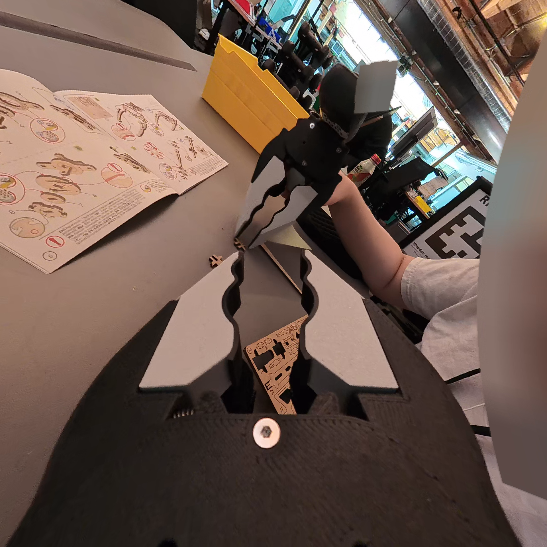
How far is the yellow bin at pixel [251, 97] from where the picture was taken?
About 0.440 m from the camera.

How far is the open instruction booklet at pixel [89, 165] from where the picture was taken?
About 0.184 m from the camera.

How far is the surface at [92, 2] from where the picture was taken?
About 0.394 m from the camera.

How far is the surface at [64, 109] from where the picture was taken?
About 0.197 m from the camera.

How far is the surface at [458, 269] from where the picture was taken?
About 0.370 m from the camera.

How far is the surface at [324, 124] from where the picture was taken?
About 0.259 m from the camera.

